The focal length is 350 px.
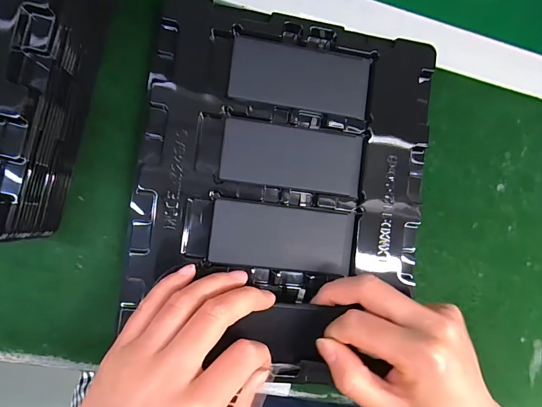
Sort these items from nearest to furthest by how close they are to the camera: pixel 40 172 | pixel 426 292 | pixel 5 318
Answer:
pixel 40 172 < pixel 5 318 < pixel 426 292

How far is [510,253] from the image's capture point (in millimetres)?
318

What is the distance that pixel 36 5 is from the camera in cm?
19.0

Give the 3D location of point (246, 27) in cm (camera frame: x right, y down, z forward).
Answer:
(-1.9, -13.2, 26.2)

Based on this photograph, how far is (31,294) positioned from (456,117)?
0.374 meters

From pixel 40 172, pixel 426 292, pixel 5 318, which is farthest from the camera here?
pixel 426 292

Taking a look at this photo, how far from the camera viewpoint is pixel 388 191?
274mm

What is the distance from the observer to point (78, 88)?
0.771 ft

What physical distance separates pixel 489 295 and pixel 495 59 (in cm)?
21.6

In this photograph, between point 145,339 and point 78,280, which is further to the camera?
point 78,280

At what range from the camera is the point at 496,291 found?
315 millimetres

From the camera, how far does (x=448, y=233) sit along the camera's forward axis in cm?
30.9

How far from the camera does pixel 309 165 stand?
0.898 feet

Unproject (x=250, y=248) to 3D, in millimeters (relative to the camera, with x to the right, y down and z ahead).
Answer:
(-16, 35, 265)

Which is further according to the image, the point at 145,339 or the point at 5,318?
the point at 5,318

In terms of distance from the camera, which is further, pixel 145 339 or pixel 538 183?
pixel 538 183

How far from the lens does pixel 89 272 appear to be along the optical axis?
0.258 m

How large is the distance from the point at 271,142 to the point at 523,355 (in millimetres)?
298

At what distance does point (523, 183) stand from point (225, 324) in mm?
301

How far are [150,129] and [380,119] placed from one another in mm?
176

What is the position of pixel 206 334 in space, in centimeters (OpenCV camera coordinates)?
(-3.6, 7.3, 19.3)

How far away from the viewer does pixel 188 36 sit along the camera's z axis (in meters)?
0.255

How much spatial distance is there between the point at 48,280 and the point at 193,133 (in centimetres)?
15.2
